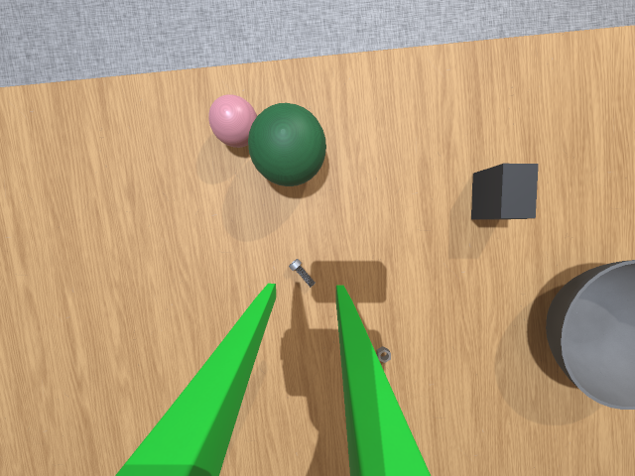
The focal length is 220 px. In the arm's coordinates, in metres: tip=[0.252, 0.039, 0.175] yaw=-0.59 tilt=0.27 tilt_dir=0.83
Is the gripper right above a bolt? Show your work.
Bolt: pixel (302, 272)
Going straight down, the gripper lands at: (308, 267)
Gap right in the image: about -0.006 m
Gap up in the image: about -0.004 m
Image right, in the arm's axes = (cos(yaw), sin(yaw)) = (cos(-0.59), sin(-0.59)) = (0.831, -0.556)
Image up, in the arm's axes = (-sin(yaw), cos(yaw)) = (0.556, 0.831)
Move = gap right * image right + gap up * image up = -0.006 * (0.831, -0.556) + (-0.004) * (0.556, 0.831) = (-0.007, 0.000) m
New position = tip + move = (0.252, 0.039) + (-0.007, 0.000) = (0.245, 0.039) m
Distance to move = sqrt((-0.007)^2 + 0.000^2) = 0.007 m
Lined up (within 0.02 m)? 0.007 < 0.02, so yes
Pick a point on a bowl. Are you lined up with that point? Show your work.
Bowl: pixel (597, 333)
Going straight down, the gripper lands at: (308, 267)
Gap right in the image: about 0.314 m
Gap up in the image: about -0.068 m
Image right, in the arm's axes = (cos(yaw), sin(yaw)) = (cos(-0.59), sin(-0.59)) = (0.831, -0.556)
Image up, in the arm's axes = (-sin(yaw), cos(yaw)) = (0.556, 0.831)
Move = gap right * image right + gap up * image up = 0.314 * (0.831, -0.556) + (-0.068) * (0.556, 0.831) = (0.223, -0.231) m
New position = tip + move = (0.252, 0.039) + (0.223, -0.231) = (0.475, -0.192) m
Distance to move = sqrt(0.223^2 + (-0.231)^2) = 0.321 m
Lined up (within 0.02 m)? 0.321 >= 0.02, so no
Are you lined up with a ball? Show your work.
Ball: pixel (287, 144)
Going straight down, the gripper lands at: (308, 267)
Gap right in the image: about -0.016 m
Gap up in the image: about 0.103 m
Image right, in the arm's axes = (cos(yaw), sin(yaw)) = (cos(-0.59), sin(-0.59)) = (0.831, -0.556)
Image up, in the arm's axes = (-sin(yaw), cos(yaw)) = (0.556, 0.831)
Move = gap right * image right + gap up * image up = -0.016 * (0.831, -0.556) + 0.103 * (0.556, 0.831) = (0.044, 0.094) m
New position = tip + move = (0.252, 0.039) + (0.044, 0.094) = (0.296, 0.133) m
Distance to move = sqrt(0.044^2 + 0.094^2) = 0.104 m
Lined up (within 0.02 m)? 0.104 >= 0.02, so no
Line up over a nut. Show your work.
Nut: pixel (386, 356)
Going straight down, the gripper lands at: (308, 267)
Gap right in the image: about 0.085 m
Gap up in the image: about -0.095 m
Image right, in the arm's axes = (cos(yaw), sin(yaw)) = (cos(-0.59), sin(-0.59)) = (0.831, -0.556)
Image up, in the arm's axes = (-sin(yaw), cos(yaw)) = (0.556, 0.831)
Move = gap right * image right + gap up * image up = 0.085 * (0.831, -0.556) + (-0.095) * (0.556, 0.831) = (0.018, -0.126) m
New position = tip + move = (0.252, 0.039) + (0.018, -0.126) = (0.270, -0.087) m
Distance to move = sqrt(0.018^2 + (-0.126)^2) = 0.127 m
Already lined up (within 0.02 m)? 0.127 >= 0.02, so no
